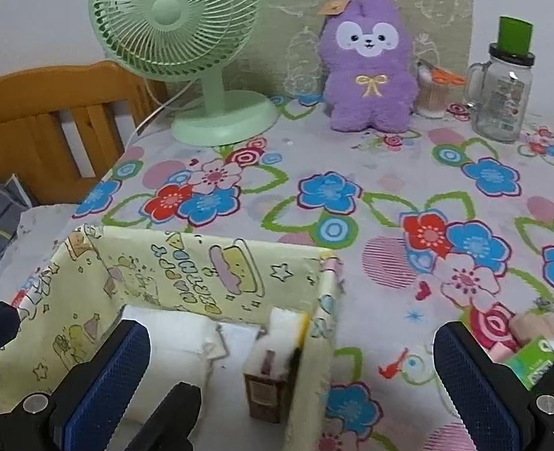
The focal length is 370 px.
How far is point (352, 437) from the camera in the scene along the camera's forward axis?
0.222 meters

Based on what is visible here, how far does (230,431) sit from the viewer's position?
0.743ft

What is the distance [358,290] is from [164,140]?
396 mm

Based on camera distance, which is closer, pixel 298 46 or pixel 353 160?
pixel 353 160

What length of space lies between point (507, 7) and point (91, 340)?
0.735 m

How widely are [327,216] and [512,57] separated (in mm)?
351

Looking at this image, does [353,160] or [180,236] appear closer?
[180,236]

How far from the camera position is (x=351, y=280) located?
32.7 cm

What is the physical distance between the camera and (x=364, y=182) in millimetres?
435

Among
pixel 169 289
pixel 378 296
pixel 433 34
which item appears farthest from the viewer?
pixel 433 34

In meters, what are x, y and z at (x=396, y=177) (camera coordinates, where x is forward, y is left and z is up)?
(0.436, -0.146, 0.058)

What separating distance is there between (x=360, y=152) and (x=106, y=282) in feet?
1.161

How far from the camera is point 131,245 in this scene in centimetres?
25.2

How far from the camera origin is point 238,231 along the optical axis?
0.389 meters

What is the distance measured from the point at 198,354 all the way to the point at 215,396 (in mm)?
34

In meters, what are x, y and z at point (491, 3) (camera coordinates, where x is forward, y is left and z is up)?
(0.466, -0.355, 0.372)

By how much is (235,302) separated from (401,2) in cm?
53.7

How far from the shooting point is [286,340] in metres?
0.196

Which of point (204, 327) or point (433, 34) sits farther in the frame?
point (433, 34)

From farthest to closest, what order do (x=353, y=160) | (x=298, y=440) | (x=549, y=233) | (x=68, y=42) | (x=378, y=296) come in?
1. (x=68, y=42)
2. (x=353, y=160)
3. (x=549, y=233)
4. (x=378, y=296)
5. (x=298, y=440)

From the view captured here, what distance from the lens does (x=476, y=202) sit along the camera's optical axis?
389 millimetres

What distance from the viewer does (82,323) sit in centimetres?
25.7

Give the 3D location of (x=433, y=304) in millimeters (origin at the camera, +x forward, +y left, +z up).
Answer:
(296, -134, -68)
